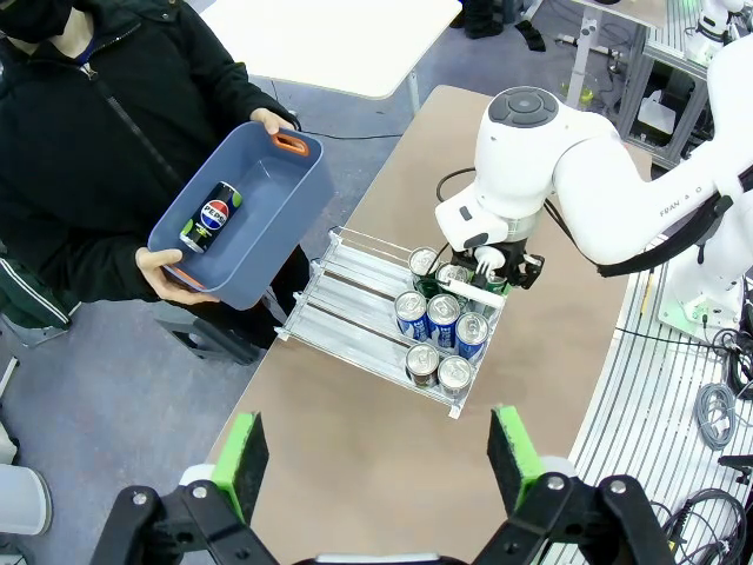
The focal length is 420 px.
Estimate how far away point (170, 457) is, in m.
1.633
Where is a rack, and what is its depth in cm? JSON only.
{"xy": [344, 314], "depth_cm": 81.8}
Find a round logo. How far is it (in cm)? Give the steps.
Pixel: (215, 211)
Opposite edges: (204, 224), (225, 203)
Apparent size = sqrt((225 - 204)**2 + (224 - 203)**2) = 30 px
True size ~ 4.8 cm
Distance from the camera = focal length * true size / apparent size = 420 * 4.8 / 30 = 67.2 cm
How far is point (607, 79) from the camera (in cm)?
213.1
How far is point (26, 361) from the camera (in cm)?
196.9
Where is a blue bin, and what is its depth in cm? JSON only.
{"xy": [278, 173], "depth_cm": 71.5}
